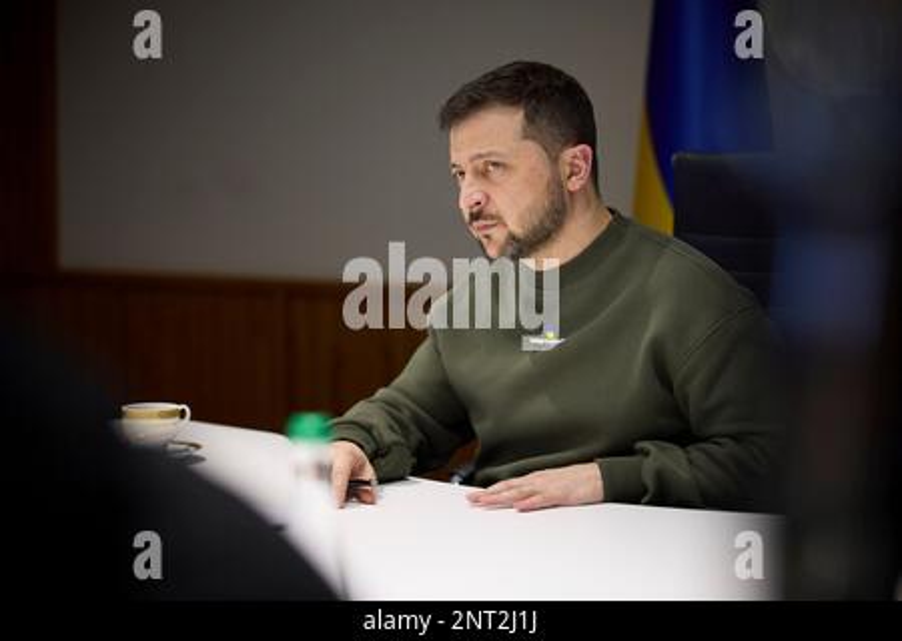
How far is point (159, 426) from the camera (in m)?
3.379
